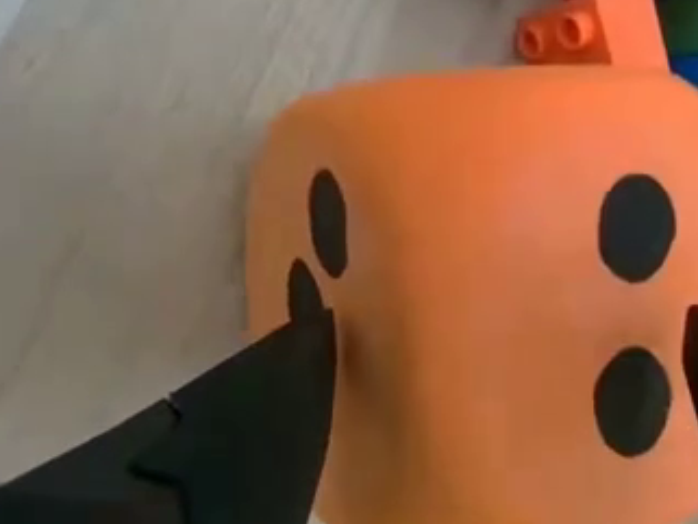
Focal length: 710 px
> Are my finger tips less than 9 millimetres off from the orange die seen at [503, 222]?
No
